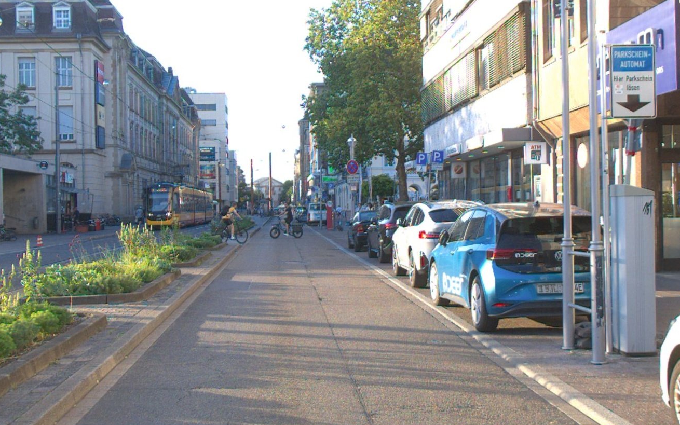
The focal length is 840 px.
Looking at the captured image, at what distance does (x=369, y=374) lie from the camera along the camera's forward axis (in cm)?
786

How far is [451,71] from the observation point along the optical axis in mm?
33445

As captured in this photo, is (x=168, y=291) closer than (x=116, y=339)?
No

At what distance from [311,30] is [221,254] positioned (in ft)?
113

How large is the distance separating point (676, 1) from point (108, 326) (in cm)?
1062

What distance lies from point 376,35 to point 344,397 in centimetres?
4946

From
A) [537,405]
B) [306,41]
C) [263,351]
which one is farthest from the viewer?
[306,41]

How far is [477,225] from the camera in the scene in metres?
11.5

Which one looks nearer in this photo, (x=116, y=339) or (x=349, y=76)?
(x=116, y=339)

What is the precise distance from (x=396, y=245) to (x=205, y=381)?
1196 centimetres

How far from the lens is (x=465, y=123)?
31710 millimetres

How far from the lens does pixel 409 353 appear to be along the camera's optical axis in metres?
9.10

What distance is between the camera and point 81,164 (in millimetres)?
77664

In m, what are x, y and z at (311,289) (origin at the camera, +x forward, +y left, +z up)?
(16.10, 0.55, -1.42)

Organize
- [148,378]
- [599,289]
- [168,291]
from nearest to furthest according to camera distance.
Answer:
[148,378]
[599,289]
[168,291]

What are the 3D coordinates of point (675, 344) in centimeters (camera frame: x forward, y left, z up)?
(569, -223, -84)

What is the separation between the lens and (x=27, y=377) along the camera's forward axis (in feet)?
22.8

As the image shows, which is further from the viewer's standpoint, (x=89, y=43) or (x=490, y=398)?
(x=89, y=43)

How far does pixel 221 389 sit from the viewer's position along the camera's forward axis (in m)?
7.20

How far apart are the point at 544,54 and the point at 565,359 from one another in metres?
15.0

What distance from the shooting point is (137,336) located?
948 centimetres

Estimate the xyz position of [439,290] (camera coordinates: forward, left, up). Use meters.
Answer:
(13.48, -1.58, -1.19)

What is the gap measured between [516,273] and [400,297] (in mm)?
4836
